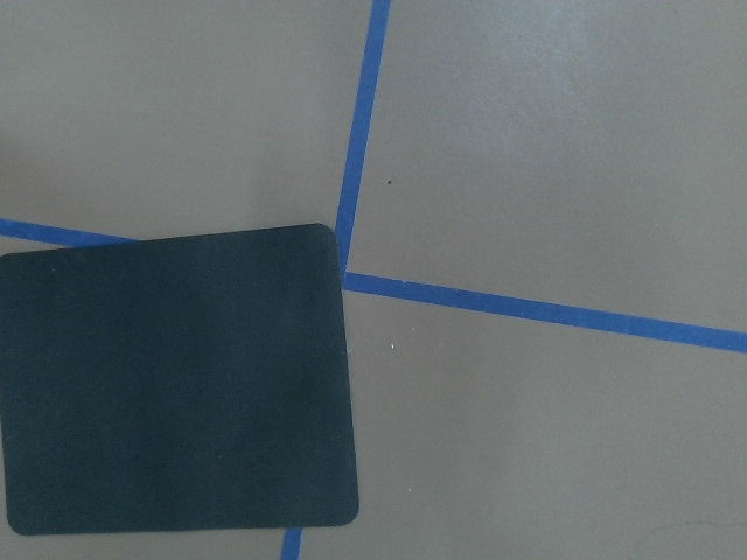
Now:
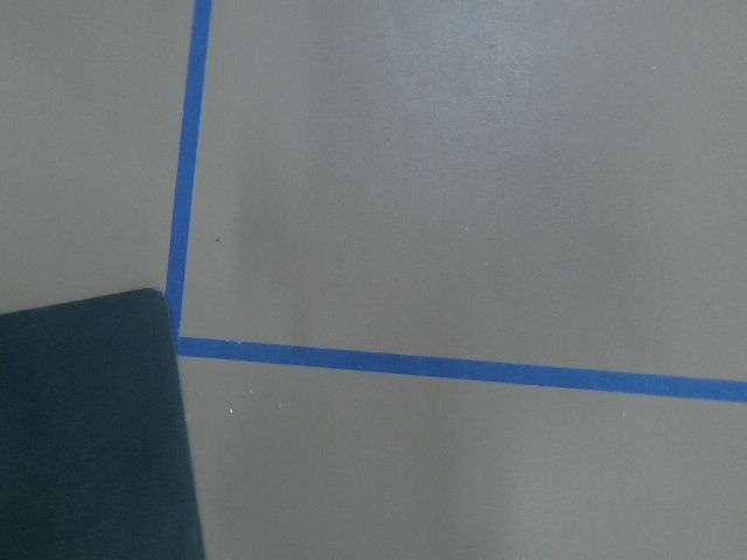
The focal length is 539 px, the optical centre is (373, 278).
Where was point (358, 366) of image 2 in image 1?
[520, 314]
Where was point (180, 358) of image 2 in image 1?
[347, 293]
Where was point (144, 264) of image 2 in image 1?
[316, 200]
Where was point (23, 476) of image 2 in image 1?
[186, 392]
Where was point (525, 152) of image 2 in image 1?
[701, 120]
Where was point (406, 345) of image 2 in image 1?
[568, 297]
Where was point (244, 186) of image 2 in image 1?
[420, 132]
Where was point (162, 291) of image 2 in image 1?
[332, 226]
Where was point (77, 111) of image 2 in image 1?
[260, 48]
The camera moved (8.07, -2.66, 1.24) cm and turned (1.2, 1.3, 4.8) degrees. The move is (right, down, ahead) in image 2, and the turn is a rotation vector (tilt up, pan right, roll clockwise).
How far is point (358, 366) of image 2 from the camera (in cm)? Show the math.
Same point in image 1: (520, 314)
Lens distortion: small
With the camera's turn undone = (520, 314) rotated by (-1.2, -1.3, -4.8) degrees = (510, 313)
Disparity in x = 510 - 358 = 152 px
Pixels from centre = 510 - 373 = 137 px
Depth = (focal length · move right - pixels from centre · move ahead) / disparity = (539 · 8.07 - 137 · 1.24) / 152 = (4349.73 - 169.88) / 152 = 4179.85 / 152 = 27.5 cm
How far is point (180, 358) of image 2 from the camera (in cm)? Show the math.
Same point in image 1: (347, 293)
Lens distortion: small
With the camera's turn undone = (347, 293) rotated by (-1.2, -1.3, -4.8) degrees = (337, 307)
Disparity in x = 337 - 180 = 157 px
Pixels from centre = 337 - 373 = -36 px
Depth = (focal length · move right - pixels from centre · move ahead) / disparity = (539 · 8.07 - (-36) · 1.24) / 157 = (4349.73 - (-44.64)) / 157 = 4394.37 / 157 = 28.0 cm
